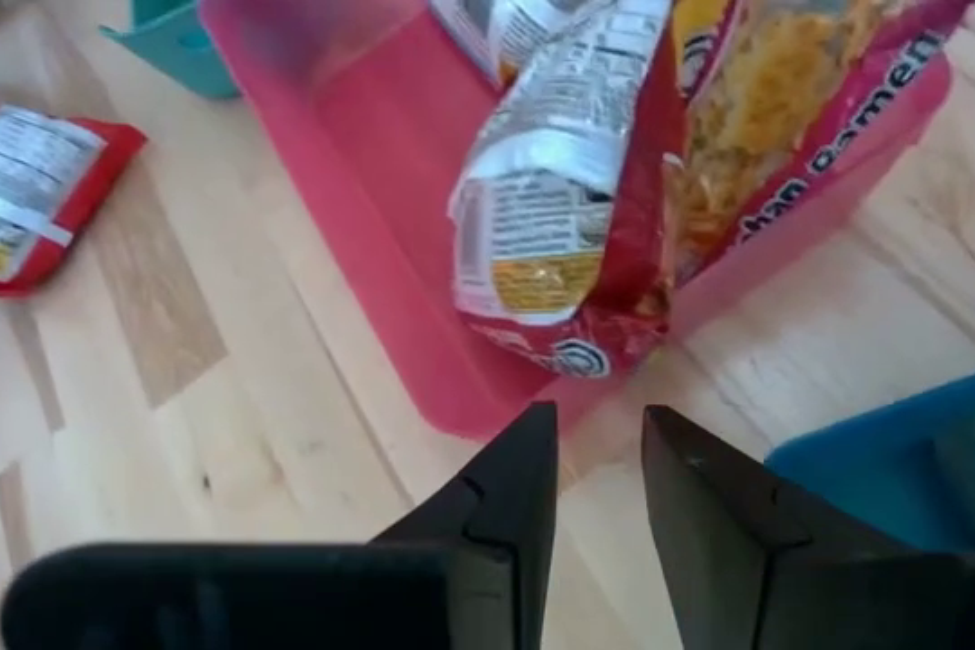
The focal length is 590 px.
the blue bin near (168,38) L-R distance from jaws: left 7.8 inches
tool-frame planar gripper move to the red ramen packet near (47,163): left 10.9 inches, up 1.1 inches
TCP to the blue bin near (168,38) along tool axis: 8.9 inches
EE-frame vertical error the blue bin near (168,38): up 3.5 inches
